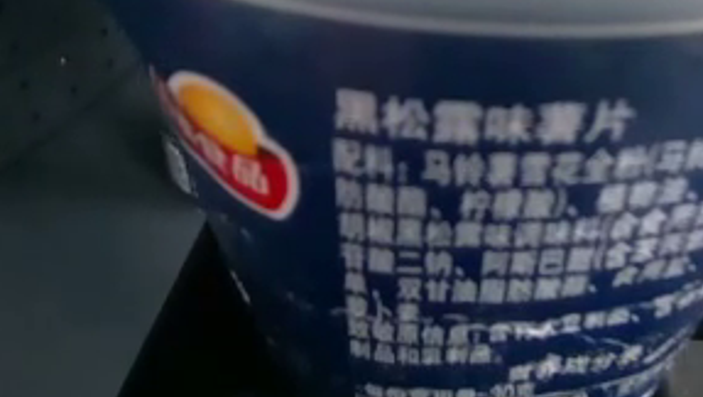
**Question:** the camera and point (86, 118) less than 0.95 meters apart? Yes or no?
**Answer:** yes

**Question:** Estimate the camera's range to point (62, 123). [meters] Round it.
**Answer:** approximately 0.41 meters

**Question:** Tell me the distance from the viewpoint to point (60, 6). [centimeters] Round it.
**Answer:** approximately 36 centimeters

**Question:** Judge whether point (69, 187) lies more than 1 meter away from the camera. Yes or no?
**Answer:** no

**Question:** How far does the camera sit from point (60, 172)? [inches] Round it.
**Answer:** approximately 16 inches

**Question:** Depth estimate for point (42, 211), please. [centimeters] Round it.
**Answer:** approximately 38 centimeters

